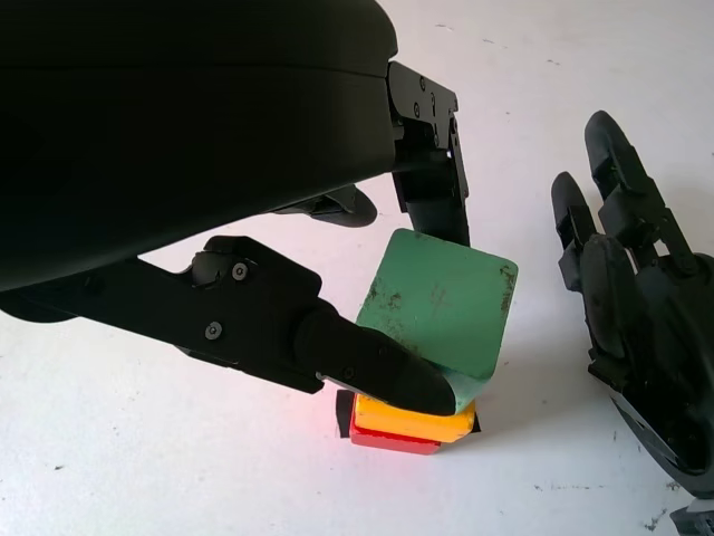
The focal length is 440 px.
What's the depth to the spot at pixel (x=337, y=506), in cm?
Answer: 24.2 centimeters
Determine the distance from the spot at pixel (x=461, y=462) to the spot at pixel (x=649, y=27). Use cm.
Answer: 41.3 centimeters
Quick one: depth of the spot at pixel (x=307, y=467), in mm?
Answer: 251 millimeters
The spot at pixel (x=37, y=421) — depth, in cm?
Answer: 26.4 centimeters
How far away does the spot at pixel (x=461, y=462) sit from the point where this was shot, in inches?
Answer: 9.9 inches
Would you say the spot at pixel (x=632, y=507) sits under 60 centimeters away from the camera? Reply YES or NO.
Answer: YES
